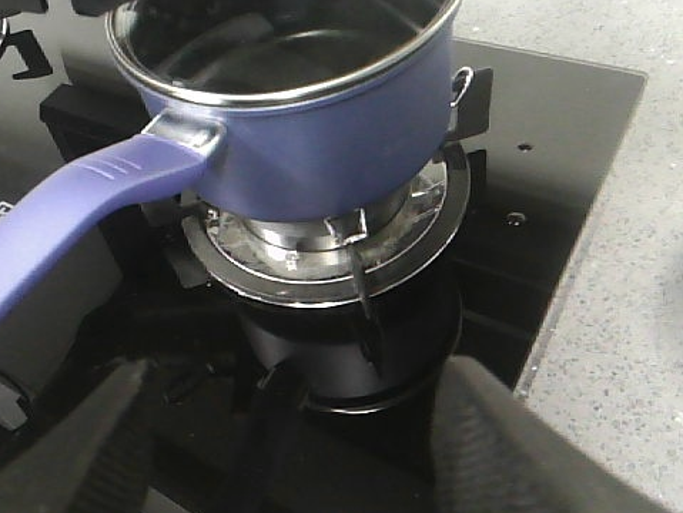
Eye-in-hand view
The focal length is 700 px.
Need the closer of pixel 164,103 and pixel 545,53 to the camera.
pixel 164,103

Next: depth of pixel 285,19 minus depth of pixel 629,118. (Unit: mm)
-135 millimetres

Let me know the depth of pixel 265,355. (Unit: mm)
372 millimetres

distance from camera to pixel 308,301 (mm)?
382 millimetres

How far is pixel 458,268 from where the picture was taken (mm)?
389 millimetres

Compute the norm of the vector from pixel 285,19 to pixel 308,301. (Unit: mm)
151 millimetres

